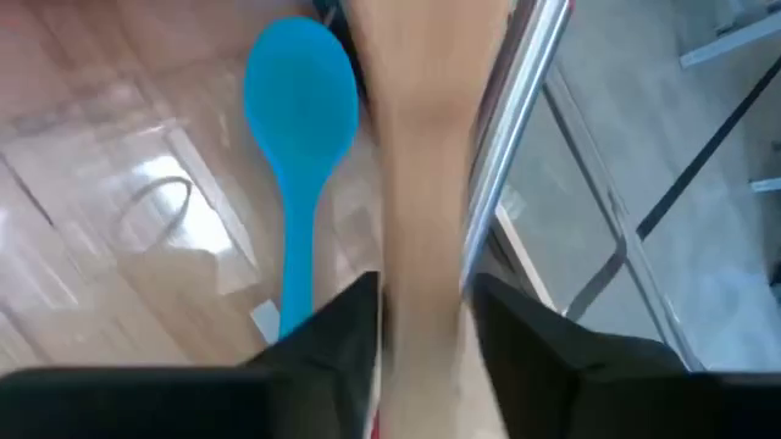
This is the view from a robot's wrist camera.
Which direction and how far sideways to align the fingertips with the blue spoon at (299, 81)?
45 mm left
Find the offset of the wooden utensil at (427, 40) from the fingertip point, expressed in the gripper frame.
3 mm left, 62 mm up, 6 mm back
Report the distance the blue spoon at (299, 81) lies ahead of the fingertips along the gripper's heading.
63 mm
